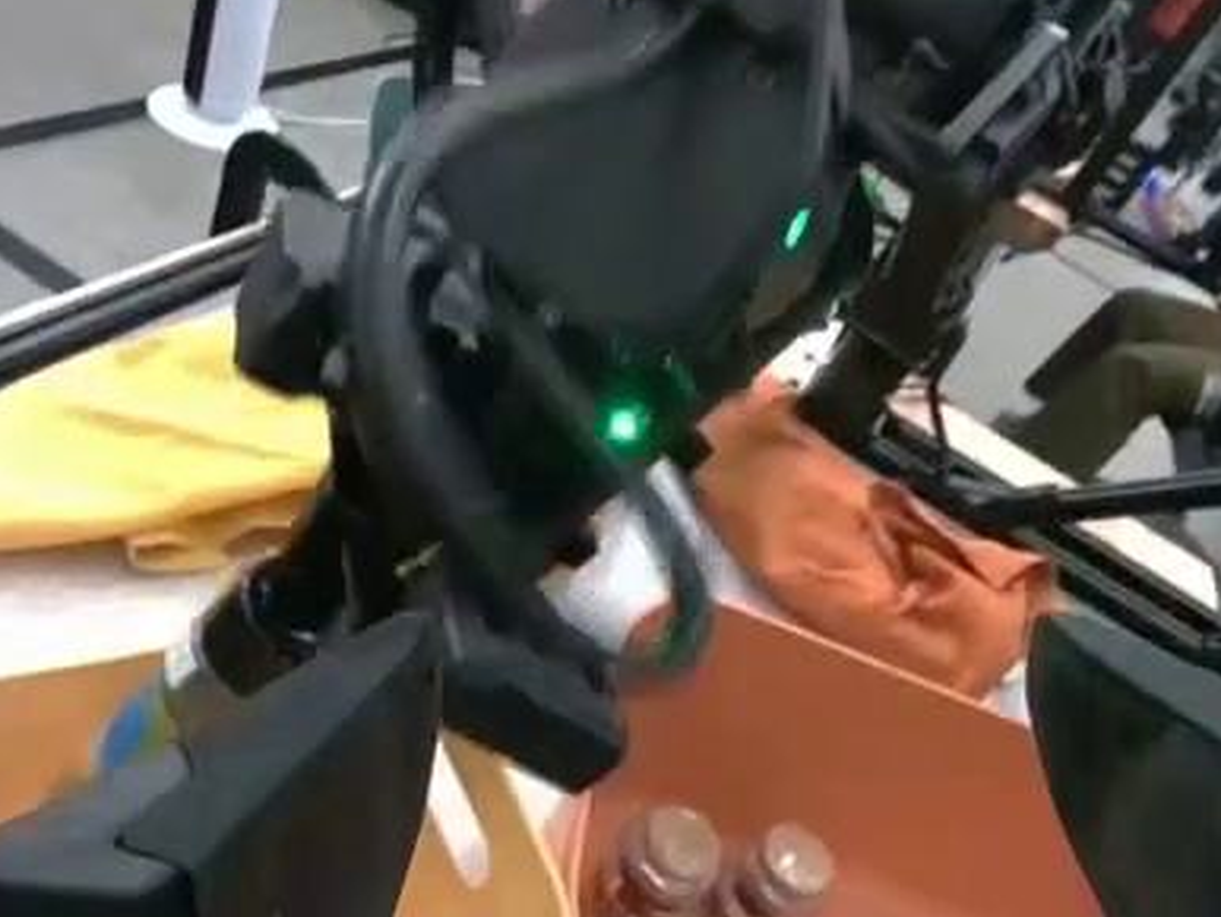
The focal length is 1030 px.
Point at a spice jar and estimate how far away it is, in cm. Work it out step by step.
Pixel: (656, 877)
Endpoints: (611, 857), (694, 903)
Size in the image = sqrt((694 - 611)**2 + (903 - 857)**2) = 95 px
Physical size ~ 3.6 cm
Depth = focal length * physical size / size in the image = 1030 * 3.6 / 95 = 39.0 cm
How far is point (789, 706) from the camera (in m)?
0.44
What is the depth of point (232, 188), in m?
0.72
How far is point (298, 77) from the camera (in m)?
3.06
